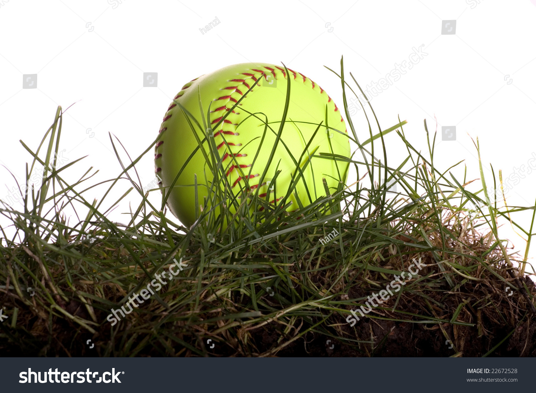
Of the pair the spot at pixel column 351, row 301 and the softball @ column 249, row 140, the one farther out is the softball @ column 249, row 140.
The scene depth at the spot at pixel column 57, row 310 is 26.8cm.
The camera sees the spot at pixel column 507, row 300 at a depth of 30.6cm.
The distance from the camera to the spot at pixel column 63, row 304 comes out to 26.8cm.
